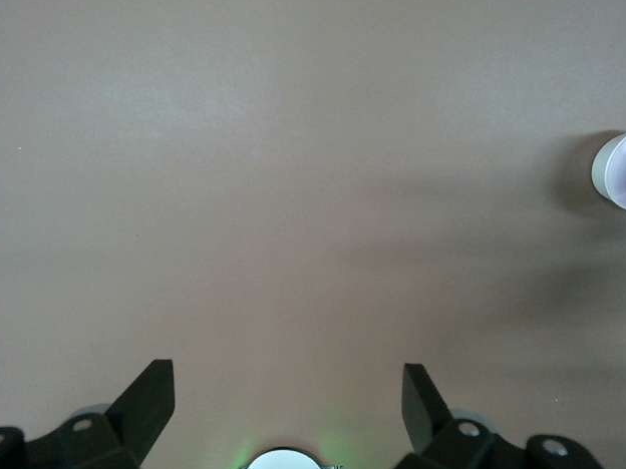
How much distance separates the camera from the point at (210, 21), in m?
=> 0.533 m
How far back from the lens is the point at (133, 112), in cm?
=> 56.1 cm
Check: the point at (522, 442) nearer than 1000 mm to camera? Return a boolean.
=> true
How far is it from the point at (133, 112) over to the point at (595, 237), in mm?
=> 723 mm
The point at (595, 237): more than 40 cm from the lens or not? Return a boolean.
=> true
